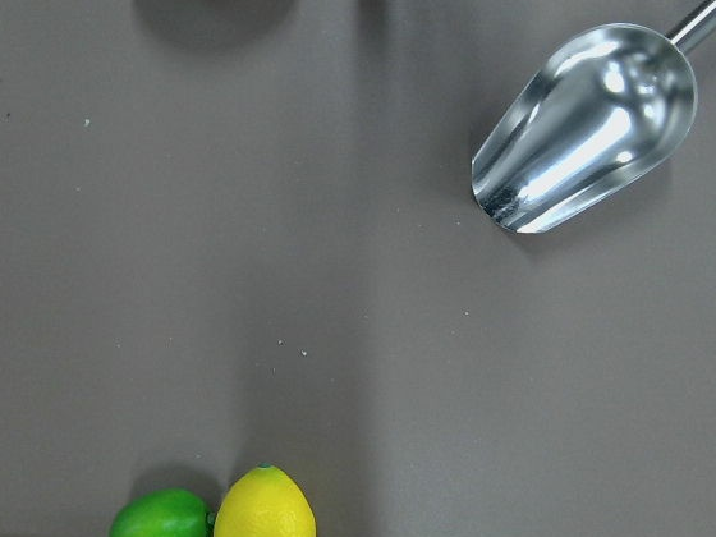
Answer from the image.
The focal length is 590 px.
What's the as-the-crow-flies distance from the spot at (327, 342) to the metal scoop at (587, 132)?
about 22.6cm

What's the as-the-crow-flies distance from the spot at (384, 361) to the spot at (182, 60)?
about 27.6cm

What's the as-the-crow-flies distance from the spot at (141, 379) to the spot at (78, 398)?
about 5.2cm

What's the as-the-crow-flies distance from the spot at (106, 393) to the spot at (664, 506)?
about 39.8cm

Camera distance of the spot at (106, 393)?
about 43.8cm

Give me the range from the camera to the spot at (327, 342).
about 42.6cm

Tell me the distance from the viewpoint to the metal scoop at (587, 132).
about 39.2cm

